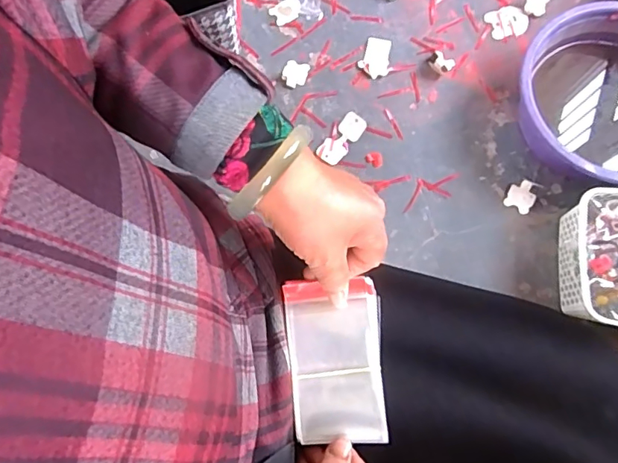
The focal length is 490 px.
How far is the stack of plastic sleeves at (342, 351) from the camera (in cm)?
35.5
